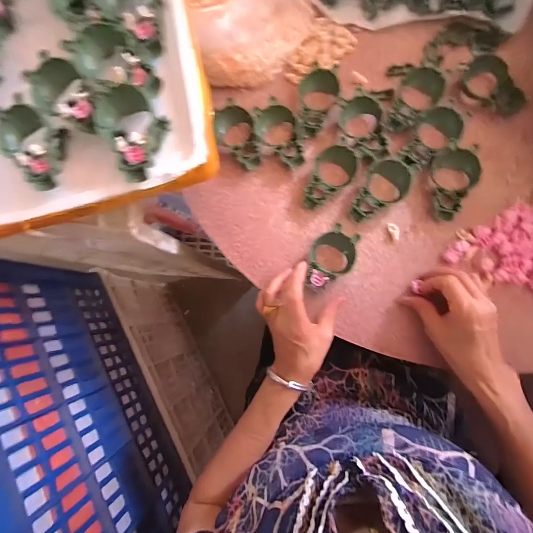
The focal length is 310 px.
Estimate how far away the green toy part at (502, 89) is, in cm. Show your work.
Opposite edges: (467, 65), (525, 103)
Physical span ≈ 9.5 cm
Span in the image = √((525 − 467)² + (103 − 65)²) = 69 px
Distance from the camera = focal length × physical span ÷ span in the image = 310 × 9.5 ÷ 69 = 42.7 cm
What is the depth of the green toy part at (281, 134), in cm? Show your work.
Opposite edges: (272, 99), (290, 168)
Physical span ≈ 10.3 cm
Span in the image = √((290 − 272)² + (168 − 99)²) = 71 px
Distance from the camera = focal length × physical span ÷ span in the image = 310 × 10.3 ÷ 71 = 45.0 cm
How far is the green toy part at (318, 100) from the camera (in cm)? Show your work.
Opposite edges: (318, 68), (313, 137)
Physical span ≈ 9.9 cm
Span in the image = √((318 − 313)² + (137 − 68)²) = 69 px
Distance from the camera = focal length × physical span ÷ span in the image = 310 × 9.9 ÷ 69 = 44.5 cm
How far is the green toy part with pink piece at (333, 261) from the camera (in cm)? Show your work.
Opposite edges: (341, 225), (306, 285)
Physical span ≈ 9.2 cm
Span in the image = √((341 − 306)² + (285 − 225)²) = 69 px
Distance from the camera = focal length × physical span ÷ span in the image = 310 × 9.2 ÷ 69 = 41.3 cm
